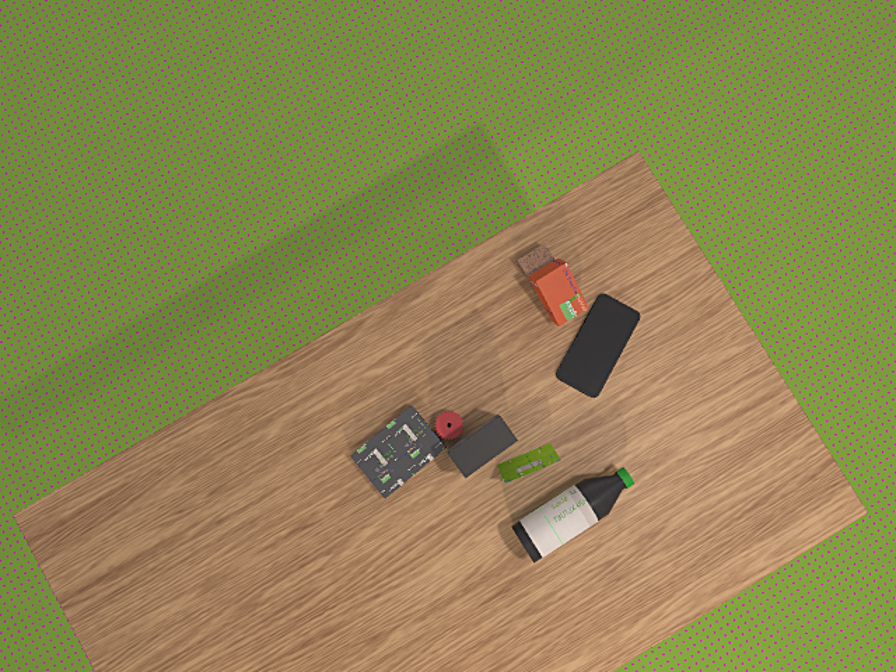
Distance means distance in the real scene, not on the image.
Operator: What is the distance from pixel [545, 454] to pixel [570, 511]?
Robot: 9.4 centimetres
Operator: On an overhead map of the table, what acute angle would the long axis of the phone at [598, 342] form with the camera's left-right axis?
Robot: 61°
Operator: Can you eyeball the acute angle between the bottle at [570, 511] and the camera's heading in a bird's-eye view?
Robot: 58°
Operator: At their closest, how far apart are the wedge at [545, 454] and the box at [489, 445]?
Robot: 1.8 centimetres
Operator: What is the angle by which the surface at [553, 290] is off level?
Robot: 26°
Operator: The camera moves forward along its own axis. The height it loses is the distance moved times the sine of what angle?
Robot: 85°
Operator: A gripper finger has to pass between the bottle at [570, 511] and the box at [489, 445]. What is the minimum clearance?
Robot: 10.0 centimetres
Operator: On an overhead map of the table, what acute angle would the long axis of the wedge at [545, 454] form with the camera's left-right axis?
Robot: 22°
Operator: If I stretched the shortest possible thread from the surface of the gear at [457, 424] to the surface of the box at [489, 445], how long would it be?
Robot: 0.8 centimetres
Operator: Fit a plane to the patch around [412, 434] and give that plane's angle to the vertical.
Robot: 90°
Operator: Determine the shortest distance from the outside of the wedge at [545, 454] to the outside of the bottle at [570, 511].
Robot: 4.3 centimetres
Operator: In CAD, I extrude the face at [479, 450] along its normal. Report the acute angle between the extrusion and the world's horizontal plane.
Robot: 90°
